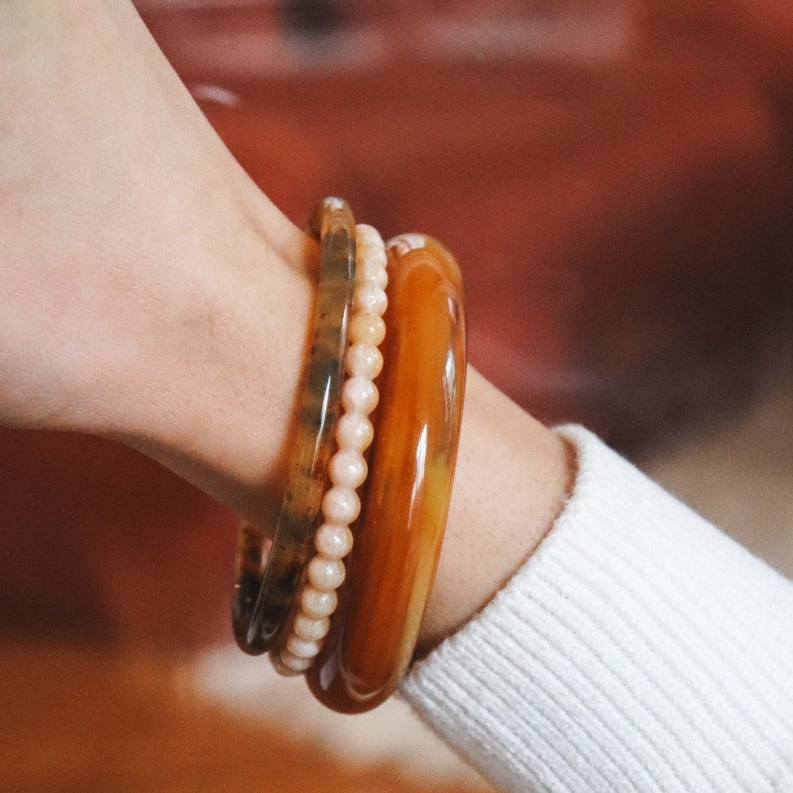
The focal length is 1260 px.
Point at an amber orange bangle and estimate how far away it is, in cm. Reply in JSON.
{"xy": [402, 481], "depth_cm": 19.8}
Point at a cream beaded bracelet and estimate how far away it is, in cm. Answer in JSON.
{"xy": [344, 462], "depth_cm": 20.0}
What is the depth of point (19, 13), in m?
0.173
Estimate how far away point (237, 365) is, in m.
0.204
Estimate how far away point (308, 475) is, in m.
0.200
